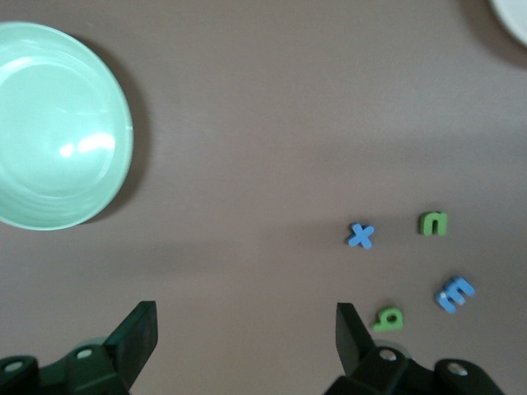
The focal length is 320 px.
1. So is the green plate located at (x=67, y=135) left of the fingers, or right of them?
left
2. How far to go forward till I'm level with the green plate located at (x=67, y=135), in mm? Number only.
177
